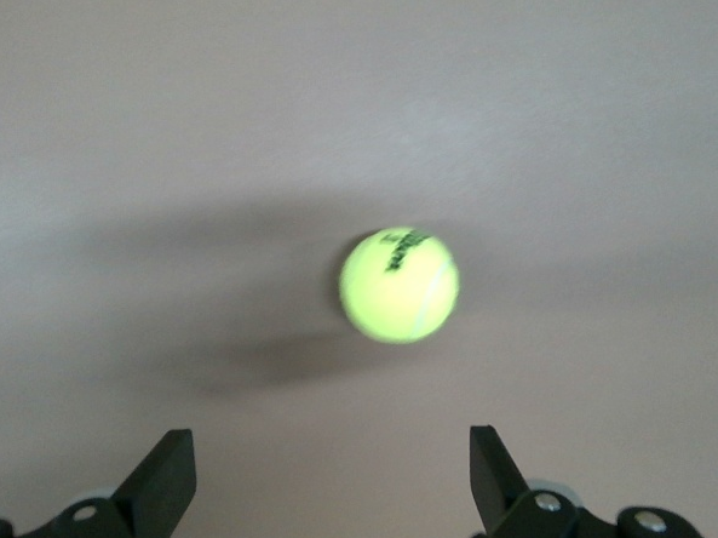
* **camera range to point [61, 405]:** 13 in
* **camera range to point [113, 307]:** 12 in
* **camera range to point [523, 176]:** 12 in
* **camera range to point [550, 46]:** 11 in
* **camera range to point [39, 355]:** 12 in
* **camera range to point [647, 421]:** 13 in
